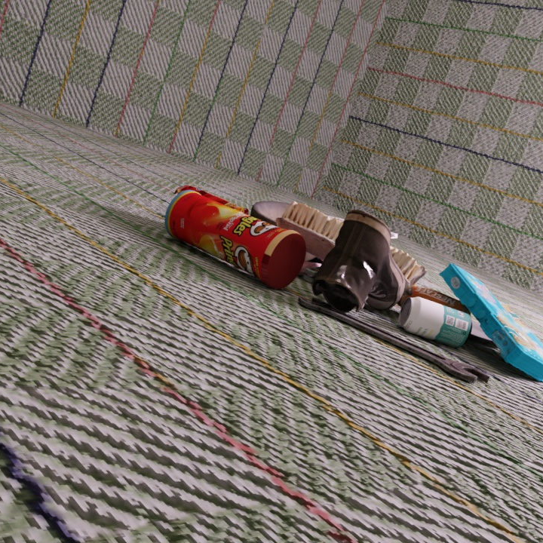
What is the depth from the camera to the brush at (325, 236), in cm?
116.0
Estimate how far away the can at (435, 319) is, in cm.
103.5
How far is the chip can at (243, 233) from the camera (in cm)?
102.7
